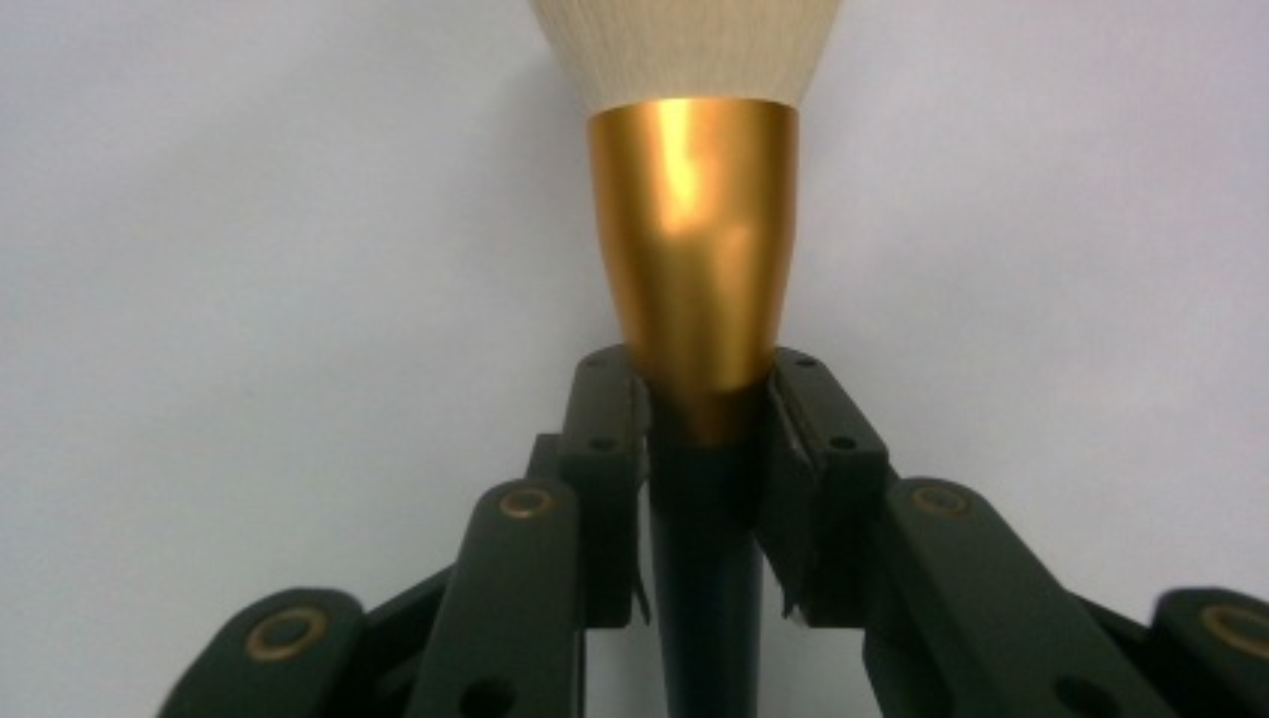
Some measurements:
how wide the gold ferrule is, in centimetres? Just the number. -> 2.1
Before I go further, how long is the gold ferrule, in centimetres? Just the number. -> 4.0
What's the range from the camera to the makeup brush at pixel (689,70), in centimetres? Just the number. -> 6.8
